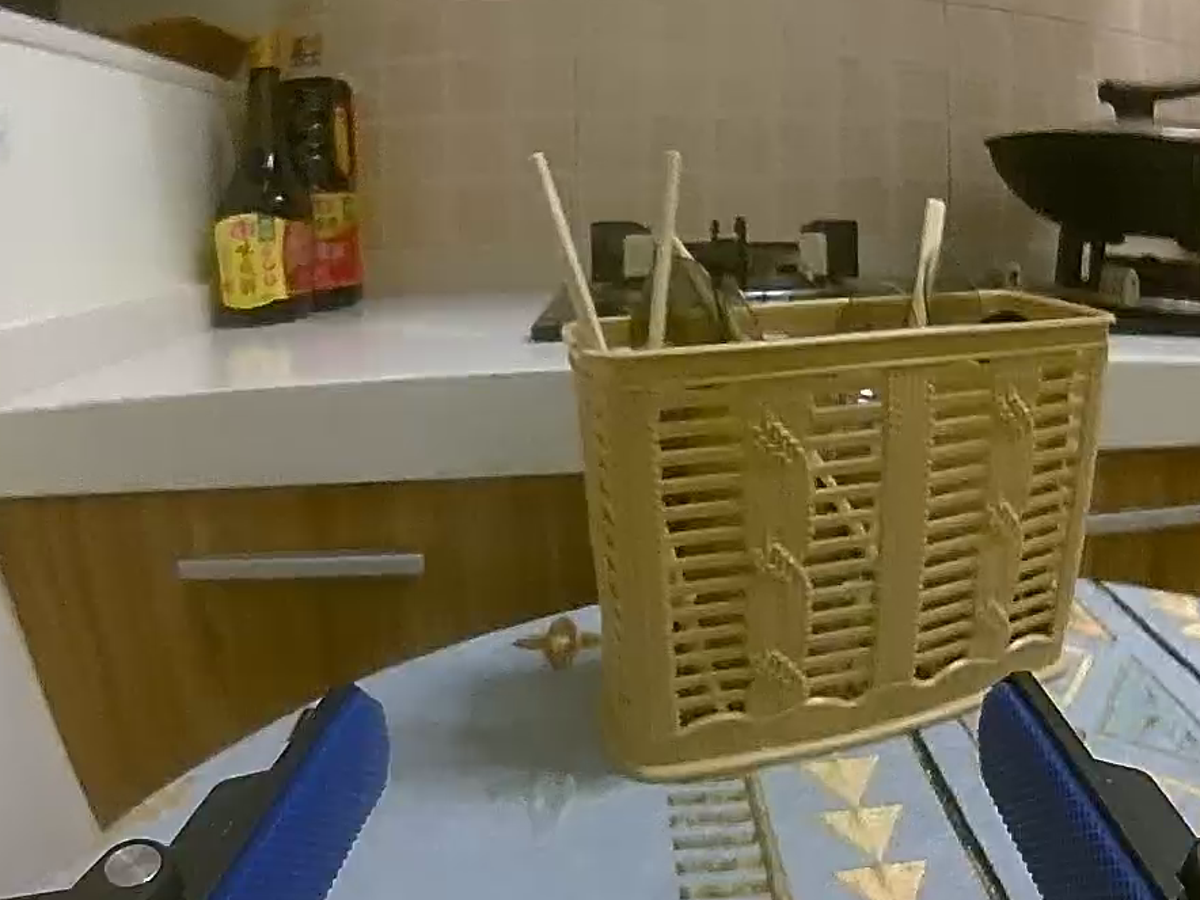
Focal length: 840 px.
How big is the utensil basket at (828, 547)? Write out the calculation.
Real size: about 15.9 cm
Edges: (835, 300), (877, 738)
Size in pixels = sqrt((877 - 835)^2 + (738 - 300)^2) = 440 px
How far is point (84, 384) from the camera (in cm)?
41.1
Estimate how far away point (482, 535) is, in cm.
39.7
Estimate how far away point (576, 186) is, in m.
0.902
